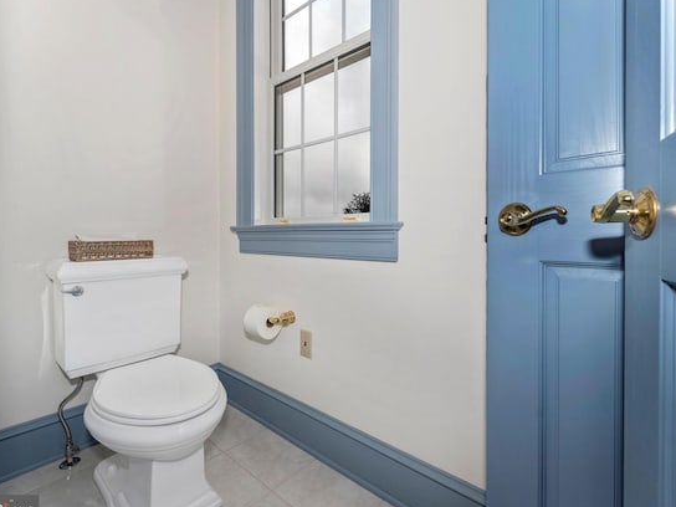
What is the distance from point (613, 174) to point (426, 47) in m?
0.72

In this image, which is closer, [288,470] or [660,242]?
[660,242]

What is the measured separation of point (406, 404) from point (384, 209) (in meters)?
0.68

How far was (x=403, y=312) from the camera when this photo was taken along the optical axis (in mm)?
1130

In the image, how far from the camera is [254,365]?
5.68 ft

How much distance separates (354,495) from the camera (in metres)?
1.21

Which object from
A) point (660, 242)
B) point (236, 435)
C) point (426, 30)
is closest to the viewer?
point (660, 242)

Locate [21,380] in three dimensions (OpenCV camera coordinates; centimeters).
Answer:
(-125, 51, 136)

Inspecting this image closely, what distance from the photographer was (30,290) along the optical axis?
4.48 ft

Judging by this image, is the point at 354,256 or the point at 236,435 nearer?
the point at 354,256

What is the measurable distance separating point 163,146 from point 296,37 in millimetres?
866

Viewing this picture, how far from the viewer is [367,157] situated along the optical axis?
1404 mm

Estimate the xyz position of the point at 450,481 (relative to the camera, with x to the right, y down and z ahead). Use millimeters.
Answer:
(349, 706, 1006)

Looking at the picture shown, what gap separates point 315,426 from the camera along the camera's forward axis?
4.66ft

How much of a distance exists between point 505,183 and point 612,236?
24 cm

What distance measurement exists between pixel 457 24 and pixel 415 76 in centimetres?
18

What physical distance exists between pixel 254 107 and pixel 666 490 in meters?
1.89

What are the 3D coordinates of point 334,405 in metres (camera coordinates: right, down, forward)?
(-0.01, 0.63, 1.36)

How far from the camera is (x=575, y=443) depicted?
2.17 feet

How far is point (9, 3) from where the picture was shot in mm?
1302

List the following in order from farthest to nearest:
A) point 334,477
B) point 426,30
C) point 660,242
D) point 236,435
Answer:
point 236,435, point 334,477, point 426,30, point 660,242

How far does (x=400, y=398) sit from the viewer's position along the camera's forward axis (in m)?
1.14

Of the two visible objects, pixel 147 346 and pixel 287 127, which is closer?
pixel 147 346
